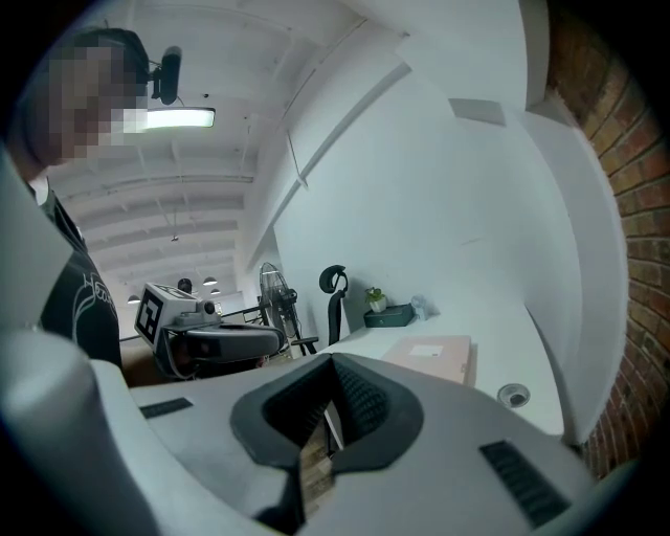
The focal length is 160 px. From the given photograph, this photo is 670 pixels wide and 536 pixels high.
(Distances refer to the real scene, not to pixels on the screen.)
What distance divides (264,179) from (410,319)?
8.305 ft

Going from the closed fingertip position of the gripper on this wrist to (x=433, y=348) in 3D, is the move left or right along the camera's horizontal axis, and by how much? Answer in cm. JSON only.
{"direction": "right", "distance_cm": 28.7}

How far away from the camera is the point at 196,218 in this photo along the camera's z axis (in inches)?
110.33

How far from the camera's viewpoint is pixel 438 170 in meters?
0.58

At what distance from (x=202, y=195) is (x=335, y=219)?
3306 mm

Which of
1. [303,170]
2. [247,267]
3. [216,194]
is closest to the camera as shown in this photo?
[303,170]

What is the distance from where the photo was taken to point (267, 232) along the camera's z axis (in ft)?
7.49

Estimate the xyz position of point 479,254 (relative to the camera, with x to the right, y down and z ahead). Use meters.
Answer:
(0.600, -0.069, 0.521)

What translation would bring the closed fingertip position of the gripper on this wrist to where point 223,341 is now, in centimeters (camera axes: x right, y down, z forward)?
(-10.7, 1.9, 2.8)

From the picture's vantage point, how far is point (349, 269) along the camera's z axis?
1121 mm

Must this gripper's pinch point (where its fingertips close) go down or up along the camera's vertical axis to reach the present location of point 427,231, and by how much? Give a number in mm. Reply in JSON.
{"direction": "up", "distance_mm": 242}

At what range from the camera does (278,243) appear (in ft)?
6.69

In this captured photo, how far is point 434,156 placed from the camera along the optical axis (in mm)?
570

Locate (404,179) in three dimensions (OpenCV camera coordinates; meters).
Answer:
(0.357, -0.476, 0.712)

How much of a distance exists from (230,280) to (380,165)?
16.522ft

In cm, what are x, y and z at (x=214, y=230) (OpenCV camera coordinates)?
(-299.7, -100.7, 328.6)

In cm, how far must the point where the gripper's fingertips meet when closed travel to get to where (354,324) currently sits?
112.5

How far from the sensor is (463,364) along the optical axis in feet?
0.89

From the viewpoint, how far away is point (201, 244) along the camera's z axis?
11.967ft

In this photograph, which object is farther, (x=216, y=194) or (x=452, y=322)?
(x=216, y=194)

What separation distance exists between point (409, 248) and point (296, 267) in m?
1.27

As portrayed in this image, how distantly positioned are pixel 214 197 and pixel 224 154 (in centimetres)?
121.1

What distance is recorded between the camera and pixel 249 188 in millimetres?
2666

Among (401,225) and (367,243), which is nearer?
(401,225)

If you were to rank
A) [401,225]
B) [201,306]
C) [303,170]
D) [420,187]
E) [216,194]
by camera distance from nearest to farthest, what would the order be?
[201,306] → [420,187] → [401,225] → [303,170] → [216,194]

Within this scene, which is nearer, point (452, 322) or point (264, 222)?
point (452, 322)

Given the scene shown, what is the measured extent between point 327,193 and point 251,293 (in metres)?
3.68
